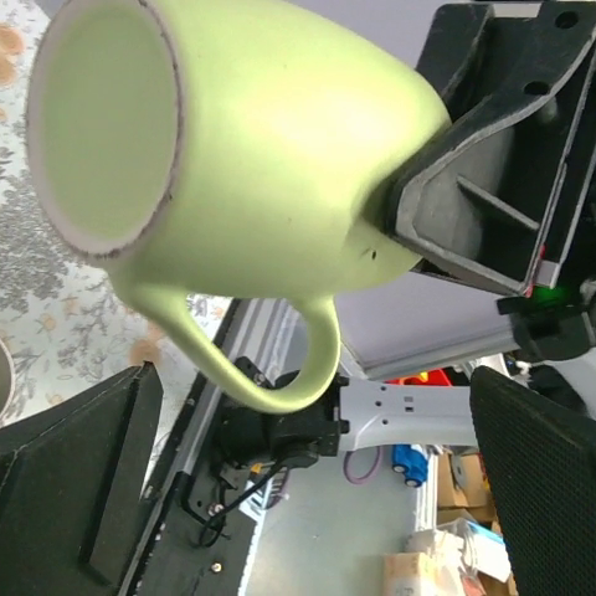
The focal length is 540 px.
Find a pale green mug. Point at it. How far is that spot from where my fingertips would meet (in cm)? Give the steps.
Where the fingertips would meet: pixel (311, 371), depth ≈ 14.9 cm
Pale green mug: pixel (226, 118), depth ≈ 9.9 cm
Forward = object depth - fingertip depth = 9.9 - 14.9 = -5.0 cm
Right of the fingertips ≈ -1.5 cm
Down from the fingertips ≈ -5.3 cm
Total distance = √(forward² + right² + down²) = √((-5.0)² + (-1.5)² + (-5.3)²) = 7.4 cm
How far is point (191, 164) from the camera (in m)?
0.099
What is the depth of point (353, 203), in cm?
12.5
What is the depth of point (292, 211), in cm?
11.4
